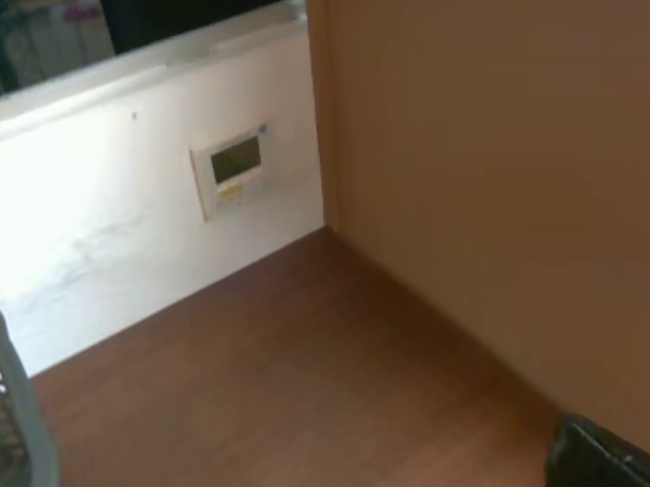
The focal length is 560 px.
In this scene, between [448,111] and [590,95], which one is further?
[448,111]

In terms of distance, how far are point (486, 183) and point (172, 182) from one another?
0.421 meters

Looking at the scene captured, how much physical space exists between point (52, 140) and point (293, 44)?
0.361 meters

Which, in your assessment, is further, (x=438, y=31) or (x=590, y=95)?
(x=438, y=31)

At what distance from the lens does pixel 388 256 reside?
0.933 m

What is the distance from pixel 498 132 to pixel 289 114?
1.106 ft

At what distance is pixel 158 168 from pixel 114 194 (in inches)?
2.74

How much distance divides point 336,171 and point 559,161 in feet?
1.359

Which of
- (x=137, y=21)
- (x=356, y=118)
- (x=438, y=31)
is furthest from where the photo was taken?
(x=356, y=118)

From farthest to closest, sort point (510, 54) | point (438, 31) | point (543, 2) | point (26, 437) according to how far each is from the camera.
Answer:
1. point (438, 31)
2. point (510, 54)
3. point (543, 2)
4. point (26, 437)

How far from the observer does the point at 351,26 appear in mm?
755

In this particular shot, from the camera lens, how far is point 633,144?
0.527m

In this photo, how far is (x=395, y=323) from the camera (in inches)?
34.22

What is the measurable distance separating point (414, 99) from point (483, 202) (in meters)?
0.155

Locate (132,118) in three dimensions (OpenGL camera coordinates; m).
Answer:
(-0.249, 0.162, -0.699)

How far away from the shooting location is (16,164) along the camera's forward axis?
63.3cm

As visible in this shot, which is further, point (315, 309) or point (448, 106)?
point (315, 309)

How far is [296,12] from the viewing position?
2.632 feet

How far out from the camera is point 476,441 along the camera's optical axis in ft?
2.367

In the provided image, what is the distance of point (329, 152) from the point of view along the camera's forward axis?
3.060 ft

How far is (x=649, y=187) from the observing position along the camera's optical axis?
0.534 meters

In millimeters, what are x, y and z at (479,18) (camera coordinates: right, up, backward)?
(157, 232, -593)

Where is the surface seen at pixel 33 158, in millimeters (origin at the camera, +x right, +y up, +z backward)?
(-354, 104, -643)
